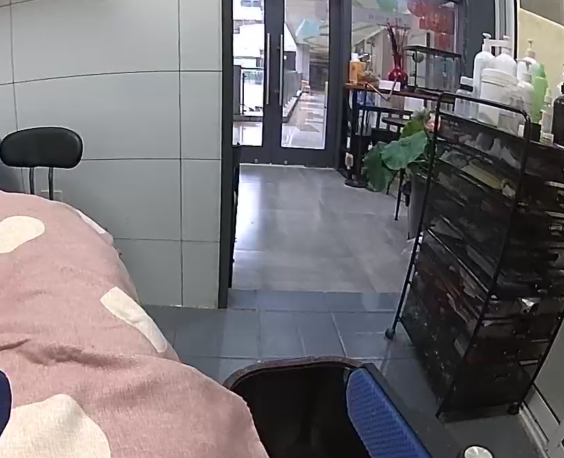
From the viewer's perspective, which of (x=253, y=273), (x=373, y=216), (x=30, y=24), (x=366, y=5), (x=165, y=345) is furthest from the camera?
(x=366, y=5)

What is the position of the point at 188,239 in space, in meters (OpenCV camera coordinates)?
(-0.334, 0.038, 1.472)

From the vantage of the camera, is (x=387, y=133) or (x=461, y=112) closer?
(x=461, y=112)

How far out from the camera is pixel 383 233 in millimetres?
2922

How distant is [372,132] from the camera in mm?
4261

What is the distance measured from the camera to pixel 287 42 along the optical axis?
13.580ft

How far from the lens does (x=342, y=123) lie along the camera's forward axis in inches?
176.70

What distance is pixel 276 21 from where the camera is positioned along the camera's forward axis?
4036 mm

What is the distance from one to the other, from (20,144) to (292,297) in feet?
3.944

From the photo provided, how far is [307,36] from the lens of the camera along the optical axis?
4137 mm

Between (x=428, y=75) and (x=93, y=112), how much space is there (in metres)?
4.005

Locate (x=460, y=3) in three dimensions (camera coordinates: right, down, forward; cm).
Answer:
(224.7, -260.0, 409.2)

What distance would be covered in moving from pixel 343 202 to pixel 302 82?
5.178 ft

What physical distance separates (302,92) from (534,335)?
3804 millimetres

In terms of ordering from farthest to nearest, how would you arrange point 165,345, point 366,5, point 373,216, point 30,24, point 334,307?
1. point 366,5
2. point 373,216
3. point 334,307
4. point 30,24
5. point 165,345

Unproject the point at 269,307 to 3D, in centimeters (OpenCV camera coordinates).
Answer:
(-4.6, 31.0, 165.4)

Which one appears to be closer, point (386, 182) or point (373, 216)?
point (386, 182)

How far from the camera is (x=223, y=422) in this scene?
238 mm

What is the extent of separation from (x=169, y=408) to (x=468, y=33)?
1670 millimetres

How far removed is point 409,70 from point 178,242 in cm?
377.9

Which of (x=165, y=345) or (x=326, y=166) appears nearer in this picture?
(x=165, y=345)

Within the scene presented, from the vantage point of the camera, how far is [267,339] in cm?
144.3

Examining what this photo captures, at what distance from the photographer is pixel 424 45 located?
426.6cm
